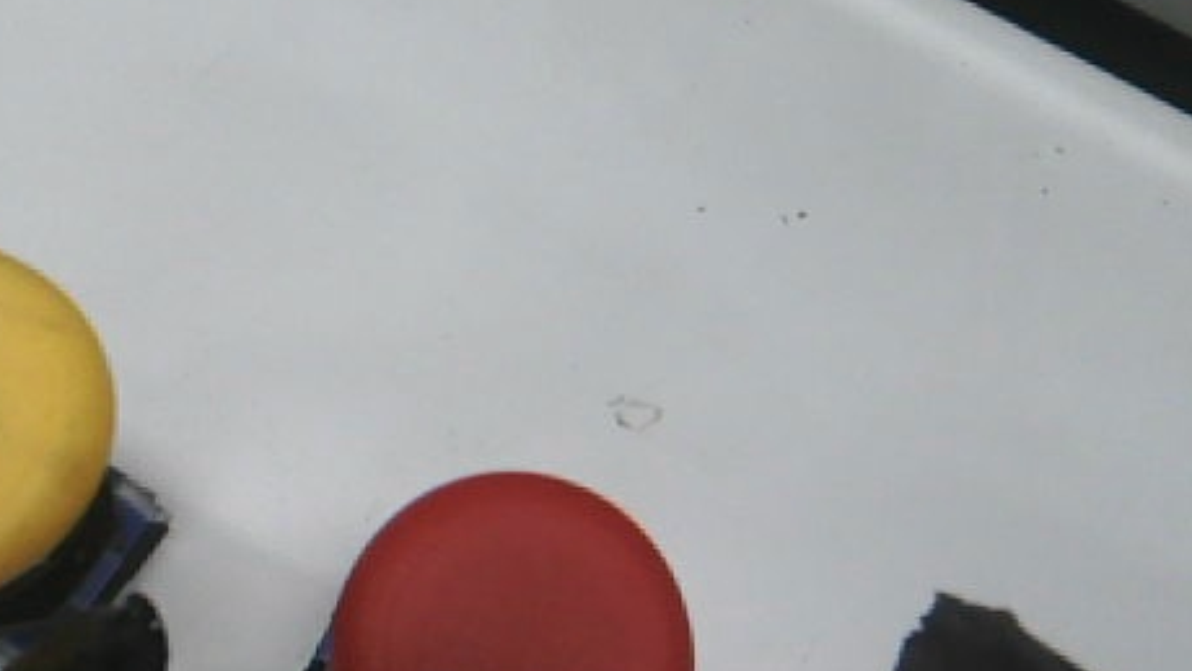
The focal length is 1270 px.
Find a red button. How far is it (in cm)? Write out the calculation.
Position in the image: (509, 669)
Edge pixels: (332, 663), (690, 663)
Size in pixels = 690 - 332 = 358 px
Actual size: about 3.8 cm
Distance = focal length * actual size / size in pixels = 1270 * 3.8 / 358 = 13.5 cm
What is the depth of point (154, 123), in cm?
21.9
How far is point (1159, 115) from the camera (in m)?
0.271
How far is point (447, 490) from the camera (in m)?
0.136
